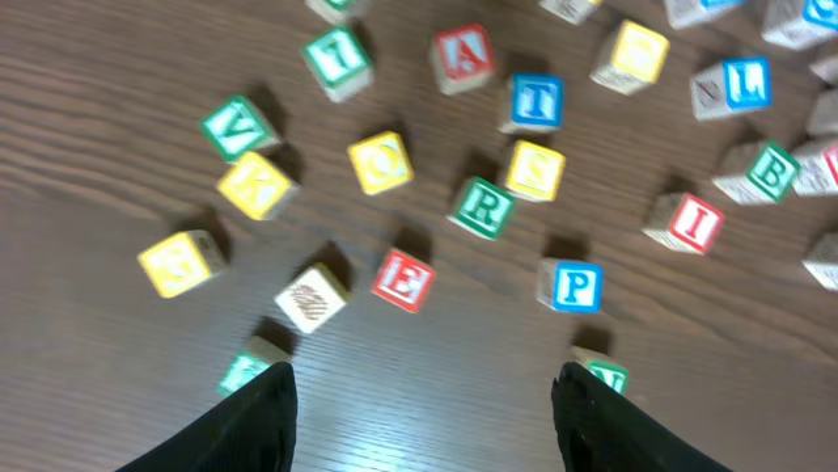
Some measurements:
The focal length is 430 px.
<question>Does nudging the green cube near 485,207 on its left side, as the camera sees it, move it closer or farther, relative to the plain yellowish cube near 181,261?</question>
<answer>Farther</answer>
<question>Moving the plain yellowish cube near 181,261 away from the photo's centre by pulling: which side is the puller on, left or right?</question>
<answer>Left</answer>
